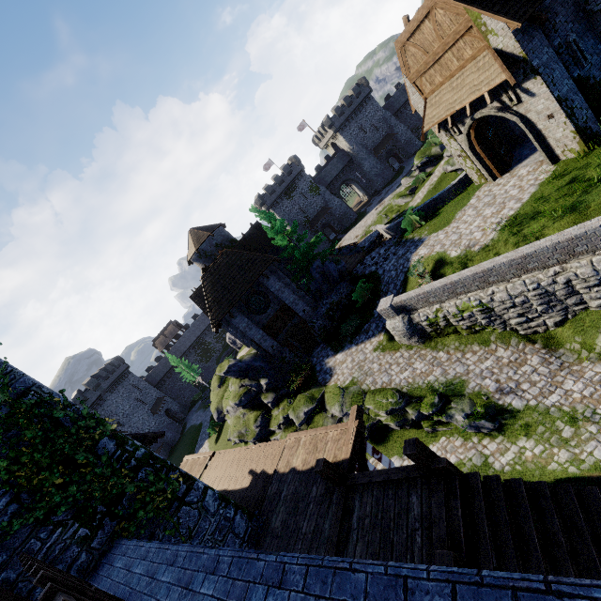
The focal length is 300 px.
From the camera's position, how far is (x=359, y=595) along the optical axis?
7.82 feet

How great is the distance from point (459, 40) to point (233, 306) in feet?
62.8

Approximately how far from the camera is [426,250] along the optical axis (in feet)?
59.2

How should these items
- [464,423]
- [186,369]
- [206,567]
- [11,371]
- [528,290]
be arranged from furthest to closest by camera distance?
[186,369] → [464,423] → [528,290] → [11,371] → [206,567]

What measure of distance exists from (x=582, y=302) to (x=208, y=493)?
600 inches

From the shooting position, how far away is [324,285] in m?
24.1

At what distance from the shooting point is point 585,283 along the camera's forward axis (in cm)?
1095

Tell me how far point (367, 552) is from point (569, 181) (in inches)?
604

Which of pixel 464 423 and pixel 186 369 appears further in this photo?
pixel 186 369

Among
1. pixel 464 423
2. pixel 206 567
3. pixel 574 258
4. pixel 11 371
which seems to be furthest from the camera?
pixel 464 423

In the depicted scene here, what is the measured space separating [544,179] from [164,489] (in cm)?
1953

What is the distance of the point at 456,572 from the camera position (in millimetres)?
2025

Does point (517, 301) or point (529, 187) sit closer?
point (517, 301)

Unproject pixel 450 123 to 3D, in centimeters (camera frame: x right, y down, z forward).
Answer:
(756, -893, 1516)

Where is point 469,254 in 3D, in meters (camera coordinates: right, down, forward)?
(8.36, -2.31, 14.91)

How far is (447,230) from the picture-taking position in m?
17.7

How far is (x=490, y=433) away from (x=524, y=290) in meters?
6.06

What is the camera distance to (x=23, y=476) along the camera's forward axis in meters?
7.40

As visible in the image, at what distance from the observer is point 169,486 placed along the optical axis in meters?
9.09

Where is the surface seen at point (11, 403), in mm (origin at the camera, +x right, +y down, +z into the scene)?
(-7556, 2691, 7863)

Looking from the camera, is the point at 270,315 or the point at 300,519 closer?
the point at 300,519

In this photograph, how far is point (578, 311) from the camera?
38.6ft

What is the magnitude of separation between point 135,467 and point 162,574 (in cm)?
481
